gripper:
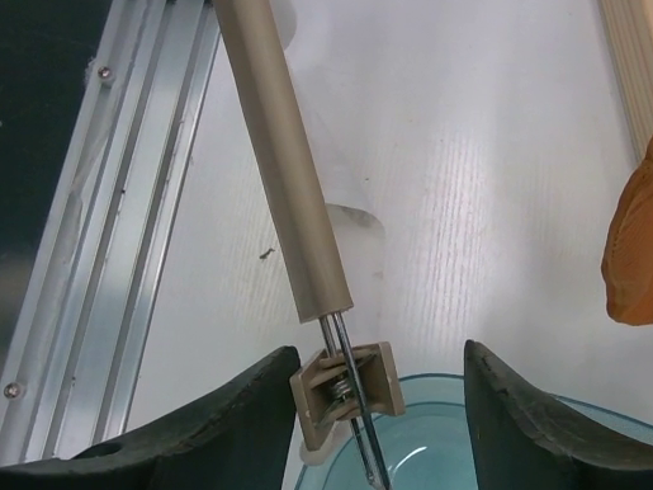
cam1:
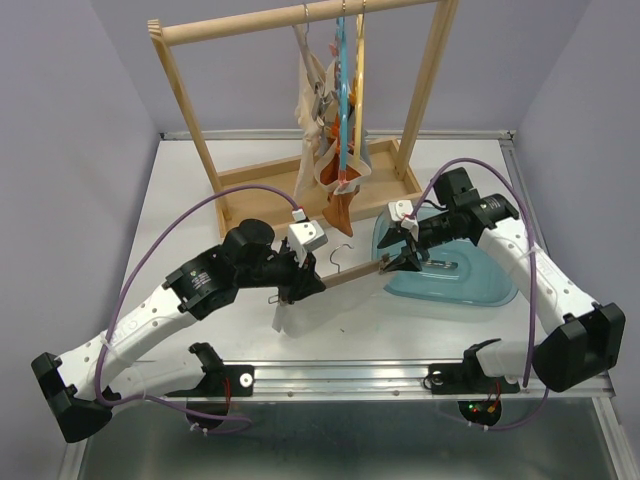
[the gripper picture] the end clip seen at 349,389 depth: 5 inches.
